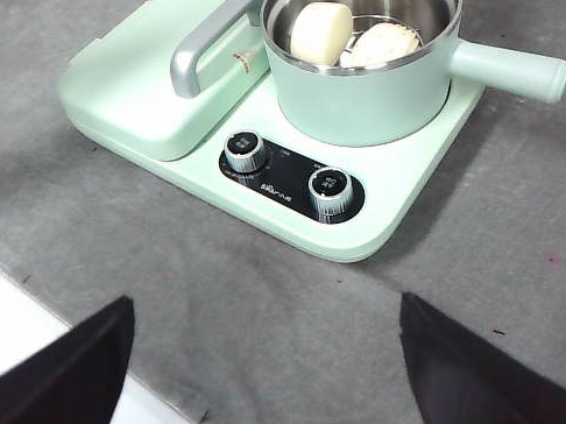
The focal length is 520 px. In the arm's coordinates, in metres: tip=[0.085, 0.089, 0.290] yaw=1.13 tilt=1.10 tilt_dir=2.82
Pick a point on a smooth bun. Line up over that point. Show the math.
Smooth bun: pixel (319, 33)
Going straight down, the gripper lands: below the image
Offset right in the image ≈ 0.012 m
Offset up in the image ≈ 0.325 m
Image right, in the arm's axes = (cos(yaw), sin(yaw)) = (cos(1.13), sin(1.13)) = (0.427, 0.904)
Image up, in the arm's axes = (-sin(yaw), cos(yaw)) = (-0.904, 0.427)
Move = offset right × image right + offset up × image up = 0.012 × (0.427, 0.904) + 0.325 × (-0.904, 0.427) = (-0.289, 0.150) m
Goal = tip + move = (0.085, 0.089) + (-0.289, 0.150) = (-0.204, 0.239) m
Distance to move = √((-0.289)² + 0.150²) = 0.326 m
Lined up already (within 0.02 m)? 0.326 ≥ 0.02, so no
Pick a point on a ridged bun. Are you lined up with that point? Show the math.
Ridged bun: pixel (386, 44)
Going straight down, the gripper lands: below the image
Offset right in the image ≈ 0.063 m
Offset up in the image ≈ 0.300 m
Image right, in the arm's axes = (cos(yaw), sin(yaw)) = (cos(1.13), sin(1.13)) = (0.427, 0.904)
Image up, in the arm's axes = (-sin(yaw), cos(yaw)) = (-0.904, 0.427)
Move = offset right × image right + offset up × image up = 0.063 × (0.427, 0.904) + 0.300 × (-0.904, 0.427) = (-0.244, 0.185) m
Goal = tip + move = (0.085, 0.089) + (-0.244, 0.185) = (-0.159, 0.274) m
Distance to move = √((-0.244)² + 0.185²) = 0.306 m
Lined up (within 0.02 m)? 0.306 ≥ 0.02, so no
